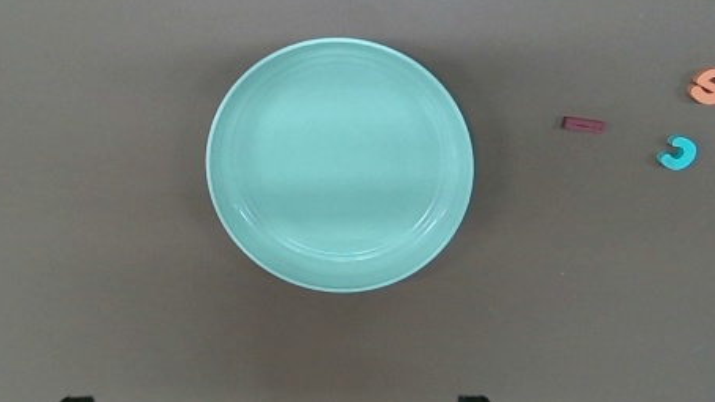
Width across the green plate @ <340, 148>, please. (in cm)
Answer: Looks like 19.5 cm.
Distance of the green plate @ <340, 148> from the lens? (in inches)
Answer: It's about 18.3 in away.
